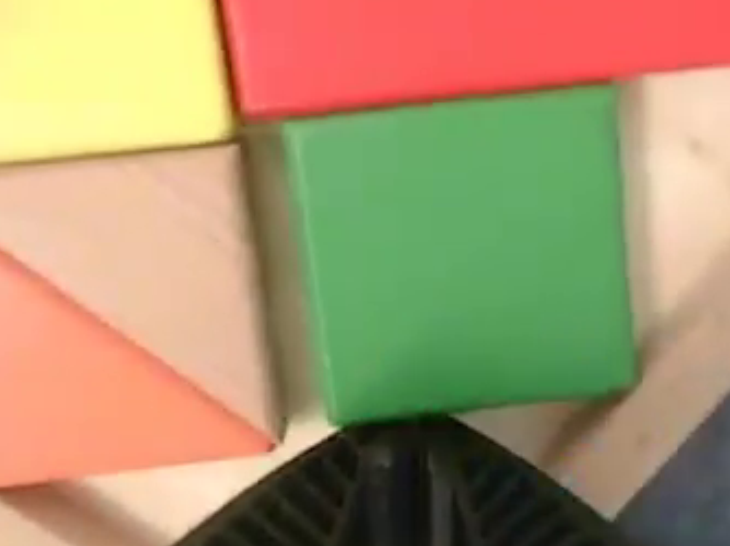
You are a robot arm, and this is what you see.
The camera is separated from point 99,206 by 10.9 centimetres.
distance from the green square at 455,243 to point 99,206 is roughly 3.8 centimetres
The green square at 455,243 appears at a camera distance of 10.9 centimetres.
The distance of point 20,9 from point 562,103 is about 5.6 centimetres.
